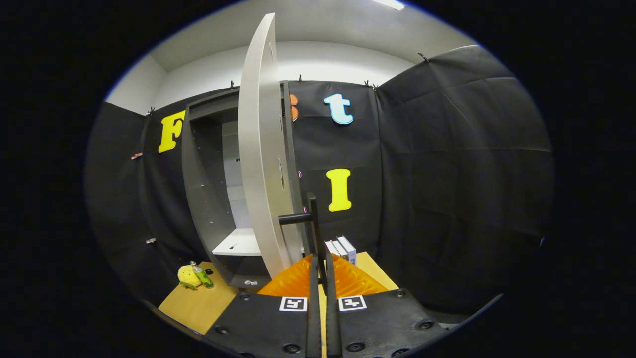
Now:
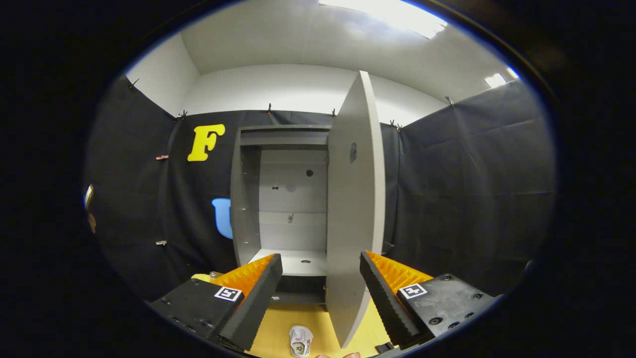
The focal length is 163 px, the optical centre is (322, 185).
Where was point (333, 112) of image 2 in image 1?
[297, 78]
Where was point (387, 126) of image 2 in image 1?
[361, 86]
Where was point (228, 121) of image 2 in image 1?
[191, 105]
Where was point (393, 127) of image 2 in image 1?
[368, 86]
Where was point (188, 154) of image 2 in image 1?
[158, 146]
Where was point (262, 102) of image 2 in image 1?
[225, 81]
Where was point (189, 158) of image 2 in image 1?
[159, 149]
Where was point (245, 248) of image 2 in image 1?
[210, 229]
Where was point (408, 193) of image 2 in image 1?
[392, 153]
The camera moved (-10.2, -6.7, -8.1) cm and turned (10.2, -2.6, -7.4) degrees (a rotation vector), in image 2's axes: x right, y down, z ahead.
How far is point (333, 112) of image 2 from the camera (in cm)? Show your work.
Same point in image 1: (297, 78)
Lens distortion: too large to triangulate
Depth ≈ 115.9 cm
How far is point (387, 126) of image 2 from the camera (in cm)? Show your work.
Same point in image 1: (361, 86)
Lens distortion: too large to triangulate
Depth ≈ 125.1 cm
